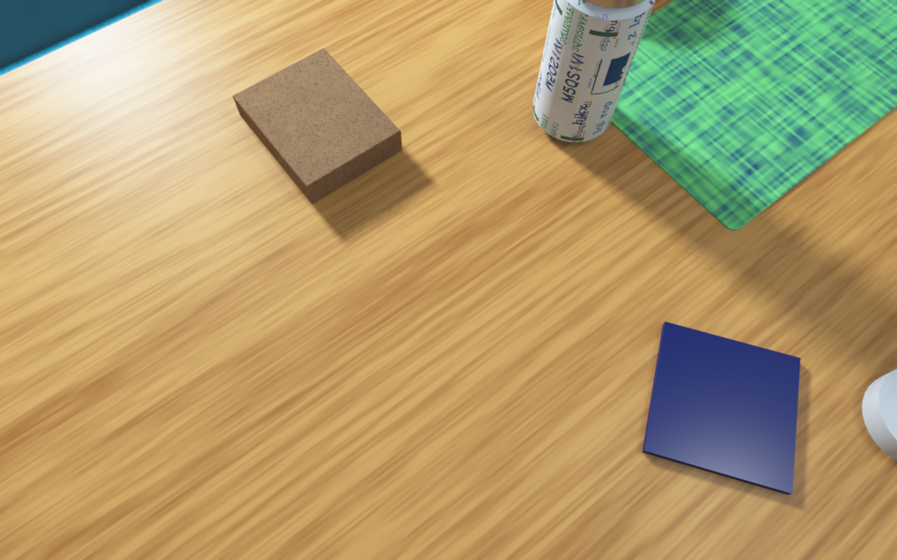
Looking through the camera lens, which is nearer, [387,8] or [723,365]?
[723,365]

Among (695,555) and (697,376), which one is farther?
(697,376)

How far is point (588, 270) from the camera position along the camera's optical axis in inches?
19.59

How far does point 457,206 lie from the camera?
1.706ft

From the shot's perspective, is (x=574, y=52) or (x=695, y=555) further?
(x=574, y=52)

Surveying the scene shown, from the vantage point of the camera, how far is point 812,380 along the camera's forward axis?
0.463 metres

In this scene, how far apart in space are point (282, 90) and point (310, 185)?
96 mm

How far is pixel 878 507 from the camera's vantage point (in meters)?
0.426

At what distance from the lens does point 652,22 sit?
0.610 m

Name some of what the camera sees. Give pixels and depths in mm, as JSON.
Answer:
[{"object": "box", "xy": [318, 124], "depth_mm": 520}]

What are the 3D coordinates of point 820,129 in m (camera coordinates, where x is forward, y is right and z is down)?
(0.560, 0.315, -0.127)

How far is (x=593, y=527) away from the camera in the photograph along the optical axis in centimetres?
41.7

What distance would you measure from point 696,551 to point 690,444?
0.065 meters

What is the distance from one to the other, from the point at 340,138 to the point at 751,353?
1.123 ft

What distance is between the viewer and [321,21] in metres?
0.604

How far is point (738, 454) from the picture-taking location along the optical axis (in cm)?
43.4

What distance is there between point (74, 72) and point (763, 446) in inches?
24.41

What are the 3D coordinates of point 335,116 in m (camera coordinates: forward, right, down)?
(0.524, -0.090, -0.130)
